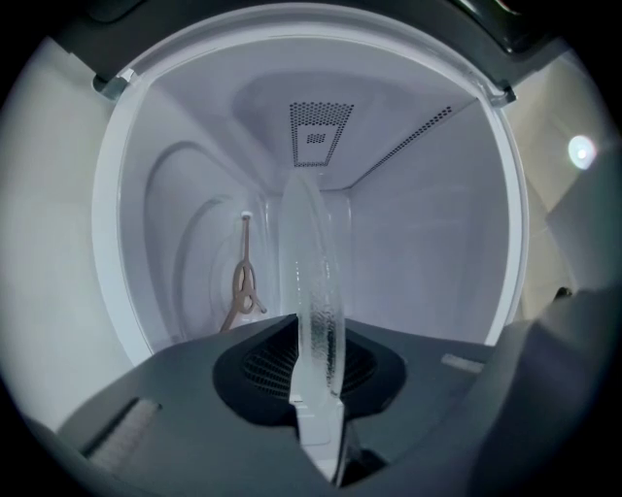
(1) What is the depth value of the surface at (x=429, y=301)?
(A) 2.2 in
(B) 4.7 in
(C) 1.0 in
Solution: B
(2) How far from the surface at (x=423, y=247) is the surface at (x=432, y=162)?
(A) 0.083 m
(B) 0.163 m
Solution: A
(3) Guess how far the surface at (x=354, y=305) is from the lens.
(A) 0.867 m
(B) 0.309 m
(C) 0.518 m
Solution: B
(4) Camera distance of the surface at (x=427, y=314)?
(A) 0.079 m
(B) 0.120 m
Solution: B
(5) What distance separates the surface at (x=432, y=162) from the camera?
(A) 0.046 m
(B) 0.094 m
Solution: B
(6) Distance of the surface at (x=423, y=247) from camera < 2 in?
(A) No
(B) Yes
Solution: A
